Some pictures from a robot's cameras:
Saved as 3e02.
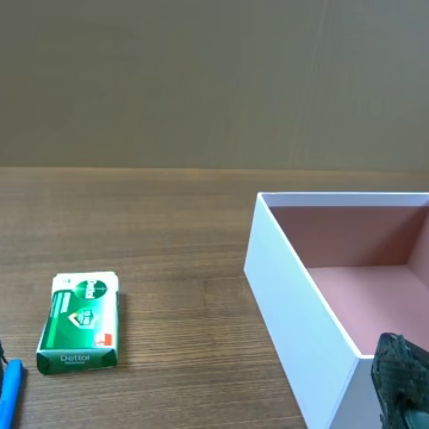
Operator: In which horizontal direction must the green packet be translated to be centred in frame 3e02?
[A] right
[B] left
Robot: [A]
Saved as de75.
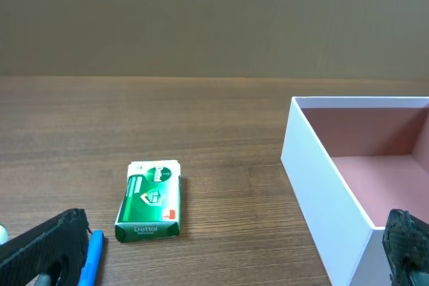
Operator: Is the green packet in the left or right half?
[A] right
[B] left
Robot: [B]
